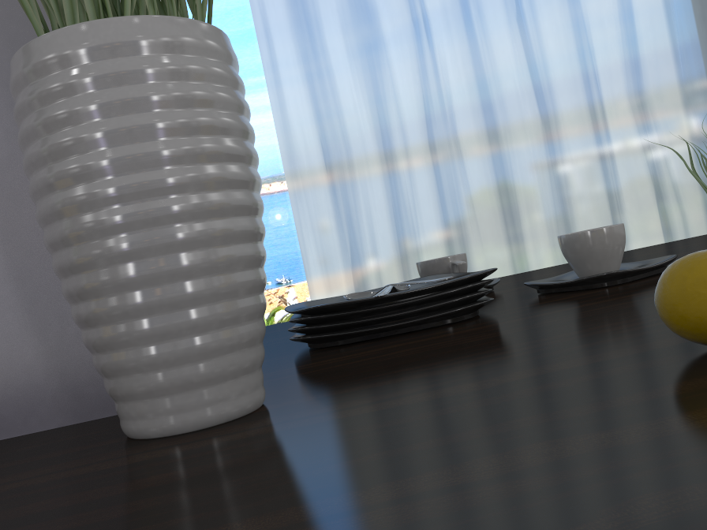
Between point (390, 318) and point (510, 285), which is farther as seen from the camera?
point (510, 285)

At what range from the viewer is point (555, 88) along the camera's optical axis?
372cm

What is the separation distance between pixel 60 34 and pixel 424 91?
333cm

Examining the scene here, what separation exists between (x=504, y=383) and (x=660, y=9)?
3.96 meters

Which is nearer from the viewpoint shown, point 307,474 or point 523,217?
point 307,474

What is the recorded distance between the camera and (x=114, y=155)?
0.39 meters

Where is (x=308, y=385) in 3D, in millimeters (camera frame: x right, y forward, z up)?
(-33, 512, -88)

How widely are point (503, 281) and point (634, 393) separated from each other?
0.98 m

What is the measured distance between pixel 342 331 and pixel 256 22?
316 cm

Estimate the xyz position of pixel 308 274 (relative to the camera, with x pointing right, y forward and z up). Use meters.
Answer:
(-0.23, 3.57, -0.05)

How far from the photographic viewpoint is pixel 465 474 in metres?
0.24

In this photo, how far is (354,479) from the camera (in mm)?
262

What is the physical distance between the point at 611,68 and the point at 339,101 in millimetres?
1449

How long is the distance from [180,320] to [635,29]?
13.0ft

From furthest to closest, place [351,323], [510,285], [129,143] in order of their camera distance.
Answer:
1. [510,285]
2. [351,323]
3. [129,143]

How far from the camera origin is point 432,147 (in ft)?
11.8

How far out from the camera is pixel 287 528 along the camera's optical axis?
22cm

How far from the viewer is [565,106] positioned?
3.71 metres

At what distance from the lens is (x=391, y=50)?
11.9ft

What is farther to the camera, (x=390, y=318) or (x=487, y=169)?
(x=487, y=169)

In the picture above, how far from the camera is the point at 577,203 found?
372cm

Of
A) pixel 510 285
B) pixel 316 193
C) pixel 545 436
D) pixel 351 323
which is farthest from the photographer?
pixel 316 193

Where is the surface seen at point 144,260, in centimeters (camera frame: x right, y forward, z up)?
(-12, 40, 0)
